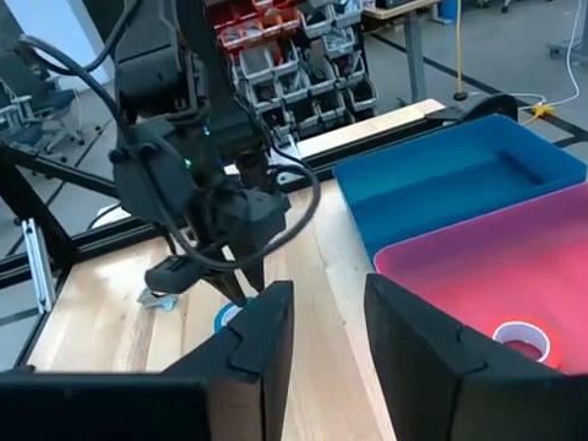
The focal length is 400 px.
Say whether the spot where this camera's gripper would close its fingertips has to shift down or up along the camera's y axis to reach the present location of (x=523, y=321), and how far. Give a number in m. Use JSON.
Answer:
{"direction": "down", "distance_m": 0.077}

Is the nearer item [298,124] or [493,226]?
[493,226]

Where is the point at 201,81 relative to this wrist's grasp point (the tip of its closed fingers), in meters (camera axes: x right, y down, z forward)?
(-0.094, -0.147, 0.252)

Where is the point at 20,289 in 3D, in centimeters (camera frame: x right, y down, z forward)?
(-51.1, 12.9, 72.3)

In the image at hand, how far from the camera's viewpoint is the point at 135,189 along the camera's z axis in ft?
1.02

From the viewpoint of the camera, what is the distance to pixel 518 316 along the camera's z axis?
379 millimetres

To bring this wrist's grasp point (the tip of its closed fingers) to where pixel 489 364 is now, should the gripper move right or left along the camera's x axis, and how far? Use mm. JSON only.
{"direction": "right", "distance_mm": 20}

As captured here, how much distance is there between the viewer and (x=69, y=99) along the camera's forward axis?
441.4cm

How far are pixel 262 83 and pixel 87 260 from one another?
170.2cm

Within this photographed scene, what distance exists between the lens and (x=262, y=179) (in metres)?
0.66

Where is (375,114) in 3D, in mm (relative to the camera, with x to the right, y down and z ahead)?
(485, -631, 2359)

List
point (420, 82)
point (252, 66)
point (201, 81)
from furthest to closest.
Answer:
1. point (420, 82)
2. point (252, 66)
3. point (201, 81)

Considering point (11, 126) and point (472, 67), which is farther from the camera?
point (11, 126)

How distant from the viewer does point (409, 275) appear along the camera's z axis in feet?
1.44

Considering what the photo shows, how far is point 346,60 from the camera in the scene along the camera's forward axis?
2.18 m

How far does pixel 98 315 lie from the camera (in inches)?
22.09

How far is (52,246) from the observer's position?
25.97 inches

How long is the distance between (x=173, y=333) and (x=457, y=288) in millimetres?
341

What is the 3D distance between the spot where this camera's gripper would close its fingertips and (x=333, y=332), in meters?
0.34

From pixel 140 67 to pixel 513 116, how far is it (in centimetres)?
56.5

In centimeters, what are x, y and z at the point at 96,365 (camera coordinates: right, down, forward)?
(-24.6, 18.1, 48.4)

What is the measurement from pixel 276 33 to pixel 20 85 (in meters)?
3.22

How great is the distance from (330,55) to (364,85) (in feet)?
0.91

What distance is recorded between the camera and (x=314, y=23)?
2030 millimetres

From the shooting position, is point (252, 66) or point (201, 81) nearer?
point (201, 81)

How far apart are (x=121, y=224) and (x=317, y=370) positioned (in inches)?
19.14

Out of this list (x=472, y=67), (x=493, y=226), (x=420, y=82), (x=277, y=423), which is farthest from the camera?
(x=472, y=67)
